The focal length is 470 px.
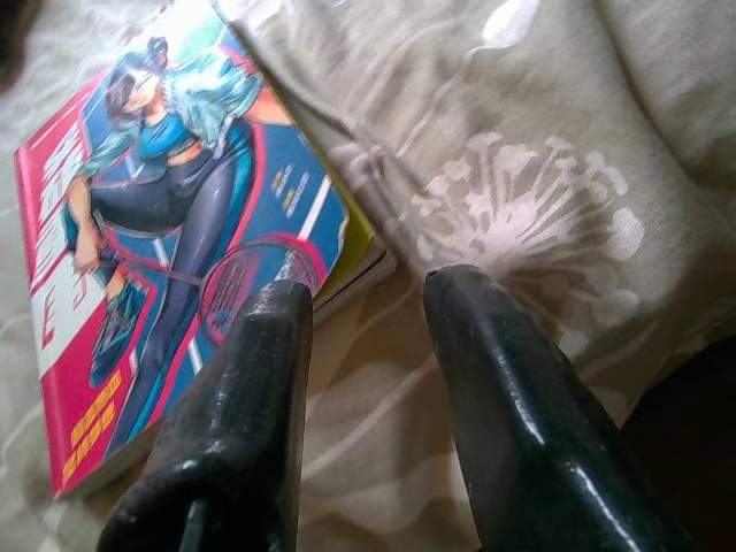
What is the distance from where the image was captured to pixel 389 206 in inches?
5.82

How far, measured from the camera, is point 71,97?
27.1 centimetres

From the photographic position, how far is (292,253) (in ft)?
0.481

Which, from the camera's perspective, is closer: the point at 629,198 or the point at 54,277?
the point at 629,198

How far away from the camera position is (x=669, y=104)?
132mm

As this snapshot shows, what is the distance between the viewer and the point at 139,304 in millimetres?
171

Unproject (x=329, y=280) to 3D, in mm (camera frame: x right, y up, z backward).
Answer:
(-11, -2, -140)

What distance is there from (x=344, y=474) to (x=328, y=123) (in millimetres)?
120

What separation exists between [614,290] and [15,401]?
0.742 ft

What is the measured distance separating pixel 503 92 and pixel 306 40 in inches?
3.70

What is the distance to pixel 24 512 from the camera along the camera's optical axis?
6.75 inches

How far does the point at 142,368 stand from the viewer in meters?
0.160

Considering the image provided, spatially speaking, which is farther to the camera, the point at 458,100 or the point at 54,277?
the point at 54,277

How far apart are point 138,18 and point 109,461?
0.248 m

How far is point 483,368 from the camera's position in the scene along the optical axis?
6.9cm

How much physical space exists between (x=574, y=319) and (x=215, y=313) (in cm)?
11.2

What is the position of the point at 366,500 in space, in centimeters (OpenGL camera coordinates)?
(0.0, -7.1, -14.4)

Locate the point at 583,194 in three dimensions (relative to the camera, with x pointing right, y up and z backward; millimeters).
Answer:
(63, 22, -134)

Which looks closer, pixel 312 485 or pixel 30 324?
pixel 312 485

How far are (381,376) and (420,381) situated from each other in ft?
0.039

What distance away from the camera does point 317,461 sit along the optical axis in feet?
0.469
